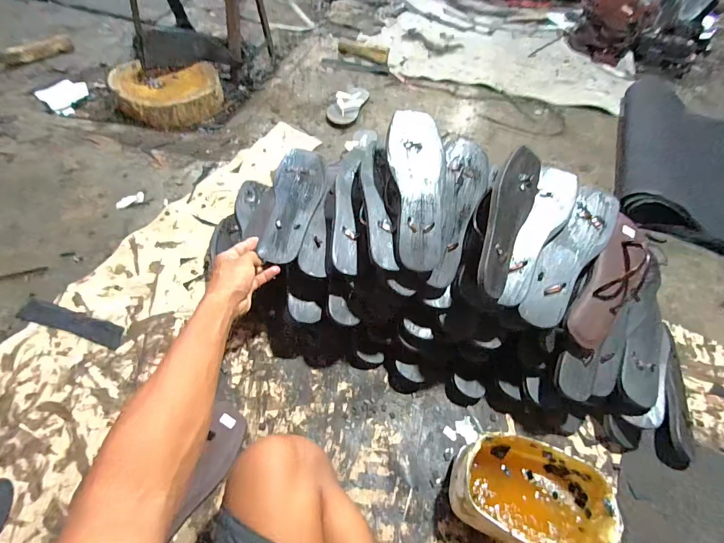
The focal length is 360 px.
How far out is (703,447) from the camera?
609mm

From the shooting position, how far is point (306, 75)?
53.88 inches

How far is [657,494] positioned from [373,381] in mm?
481

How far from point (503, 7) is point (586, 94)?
896 millimetres

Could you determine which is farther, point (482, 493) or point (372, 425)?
point (372, 425)

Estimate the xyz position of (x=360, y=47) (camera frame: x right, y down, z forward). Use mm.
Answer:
(-7, -903, 1450)

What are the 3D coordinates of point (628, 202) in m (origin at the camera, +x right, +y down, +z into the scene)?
(0.733, -0.189, 0.993)

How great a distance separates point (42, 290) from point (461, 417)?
2.828ft

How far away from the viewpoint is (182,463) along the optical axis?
0.33m

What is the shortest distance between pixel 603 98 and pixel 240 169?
136.7 cm

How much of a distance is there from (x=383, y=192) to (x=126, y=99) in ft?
3.39

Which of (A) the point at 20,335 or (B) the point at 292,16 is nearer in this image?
(A) the point at 20,335

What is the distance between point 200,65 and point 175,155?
519 mm

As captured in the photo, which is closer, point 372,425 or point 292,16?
point 372,425

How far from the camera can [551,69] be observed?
1.52 meters

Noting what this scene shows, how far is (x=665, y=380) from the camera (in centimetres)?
62.1

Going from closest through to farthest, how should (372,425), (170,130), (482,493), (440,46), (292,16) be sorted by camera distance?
(482,493)
(372,425)
(170,130)
(440,46)
(292,16)

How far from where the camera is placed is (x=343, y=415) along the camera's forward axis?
24.79 inches

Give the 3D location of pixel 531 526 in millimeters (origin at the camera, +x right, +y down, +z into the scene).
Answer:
(243, 365, 517)

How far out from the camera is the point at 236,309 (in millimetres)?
481

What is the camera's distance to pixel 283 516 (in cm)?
37.9

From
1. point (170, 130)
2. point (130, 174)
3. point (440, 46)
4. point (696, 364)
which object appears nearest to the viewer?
point (696, 364)

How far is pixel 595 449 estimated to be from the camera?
61.4 centimetres
